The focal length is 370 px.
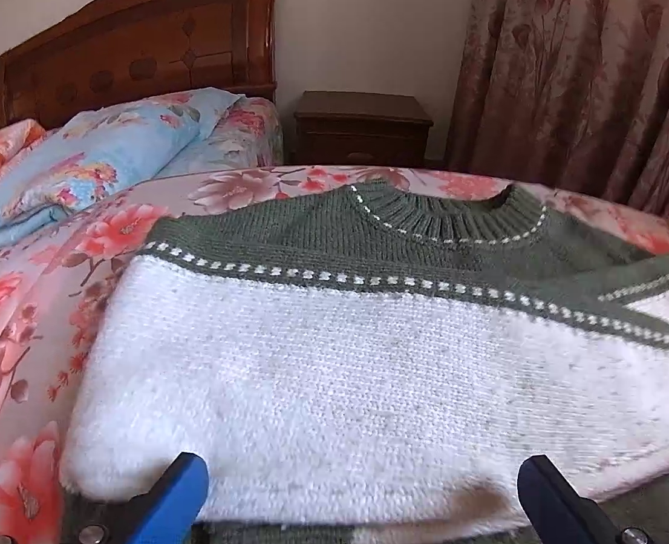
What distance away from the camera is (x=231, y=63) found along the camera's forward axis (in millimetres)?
1276

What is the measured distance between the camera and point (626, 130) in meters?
0.494

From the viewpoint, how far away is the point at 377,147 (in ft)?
4.205

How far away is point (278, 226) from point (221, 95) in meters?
1.164

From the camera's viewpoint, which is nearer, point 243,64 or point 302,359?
point 302,359

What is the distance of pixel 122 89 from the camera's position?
1.259m

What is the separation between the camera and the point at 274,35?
4.181ft

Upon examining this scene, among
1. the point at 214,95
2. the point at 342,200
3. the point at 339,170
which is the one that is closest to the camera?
the point at 342,200

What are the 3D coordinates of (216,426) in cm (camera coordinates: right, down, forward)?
(-4.3, 5.3, 12.0)

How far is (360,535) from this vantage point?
9.8cm

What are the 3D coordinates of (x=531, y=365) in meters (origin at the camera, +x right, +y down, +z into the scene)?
(0.087, 0.039, 0.144)

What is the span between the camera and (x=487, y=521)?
0.098m

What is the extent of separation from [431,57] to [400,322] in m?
1.562

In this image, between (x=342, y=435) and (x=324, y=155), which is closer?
(x=342, y=435)

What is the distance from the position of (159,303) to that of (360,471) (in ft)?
0.395

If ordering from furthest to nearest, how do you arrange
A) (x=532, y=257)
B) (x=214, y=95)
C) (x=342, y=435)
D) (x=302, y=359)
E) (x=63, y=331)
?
(x=214, y=95) > (x=532, y=257) > (x=63, y=331) > (x=302, y=359) > (x=342, y=435)

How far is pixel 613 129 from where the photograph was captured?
20.79 inches

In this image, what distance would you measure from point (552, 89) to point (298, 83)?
1.063 meters

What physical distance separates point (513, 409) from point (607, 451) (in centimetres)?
4.9

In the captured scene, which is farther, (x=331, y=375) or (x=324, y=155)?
(x=324, y=155)

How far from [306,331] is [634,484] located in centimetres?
16.6

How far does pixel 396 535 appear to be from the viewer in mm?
98

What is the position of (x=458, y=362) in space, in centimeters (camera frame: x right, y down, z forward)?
(5.2, 3.7, 14.5)
